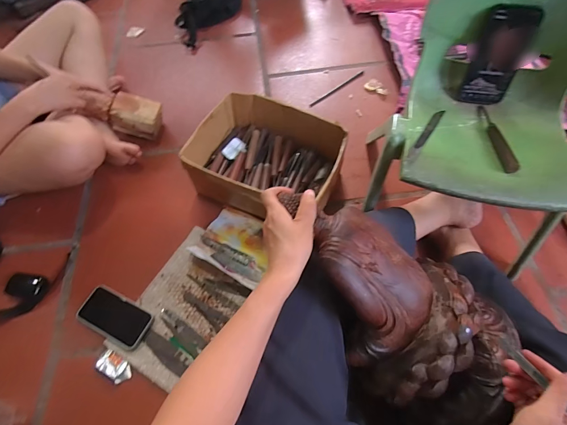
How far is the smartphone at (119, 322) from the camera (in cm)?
68.4
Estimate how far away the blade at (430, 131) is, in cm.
58.9
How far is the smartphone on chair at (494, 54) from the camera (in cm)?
58.1
